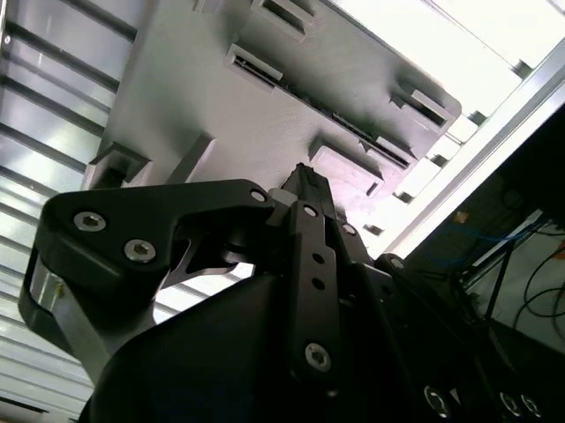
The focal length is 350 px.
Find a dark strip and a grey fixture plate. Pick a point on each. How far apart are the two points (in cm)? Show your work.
Dark strip: pixel (73, 62), depth ≈ 24.4 cm
Grey fixture plate: pixel (187, 87), depth ≈ 24.4 cm
Offset in the image plane ≈ 8.3 cm
Depth offset = 24.4 - 24.4 = 0.0 cm
Total distance = √(offset in the image plane² + depth offset²) = √(8.3² + 0.0²) = 8.3 cm
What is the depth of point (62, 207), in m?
0.076
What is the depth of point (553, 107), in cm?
24.4
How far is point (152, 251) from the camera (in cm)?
7.7
